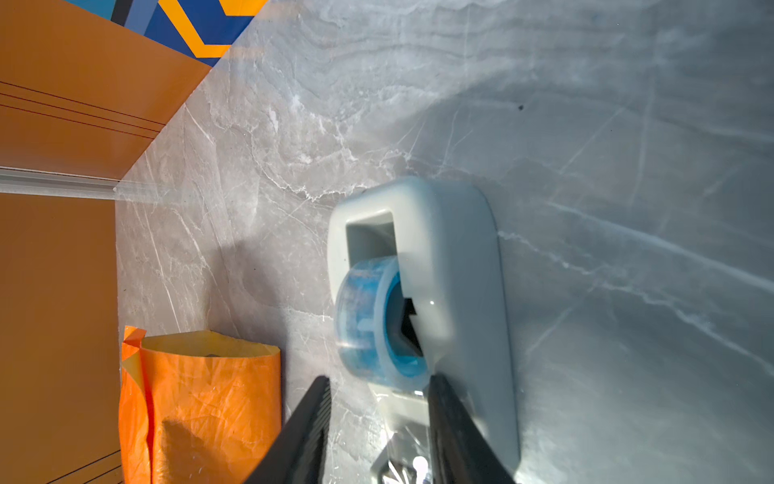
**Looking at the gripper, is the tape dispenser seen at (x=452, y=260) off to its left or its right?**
Right

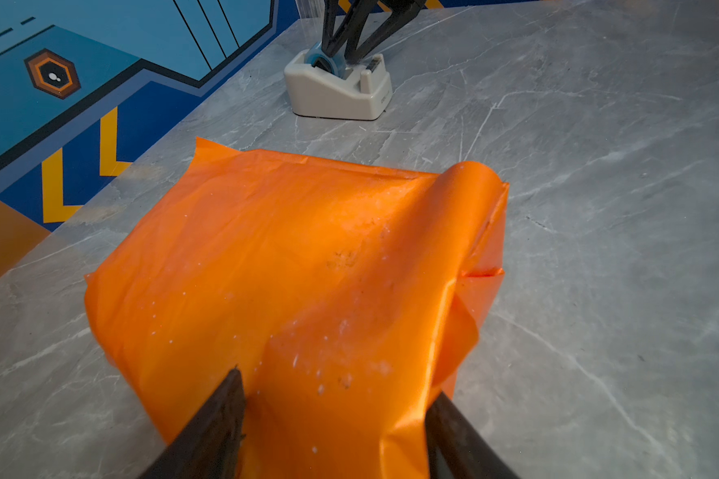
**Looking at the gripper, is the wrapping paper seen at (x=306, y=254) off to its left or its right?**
Left

